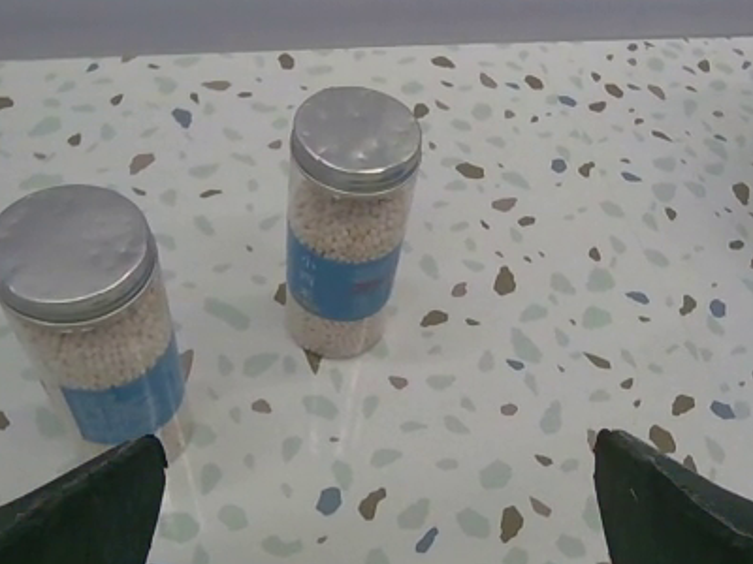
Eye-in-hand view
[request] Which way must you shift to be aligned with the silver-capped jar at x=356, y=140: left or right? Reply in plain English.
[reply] For alignment with the silver-capped jar at x=356, y=140, the direction of travel is left.
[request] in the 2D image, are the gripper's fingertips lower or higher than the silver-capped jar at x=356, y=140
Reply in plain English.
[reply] The gripper's fingertips are lower in the 2D image.
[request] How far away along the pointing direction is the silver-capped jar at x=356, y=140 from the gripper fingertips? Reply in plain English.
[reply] Depth-wise, along the approach, the silver-capped jar at x=356, y=140 lies in front of the fingers by 19.0 centimeters.
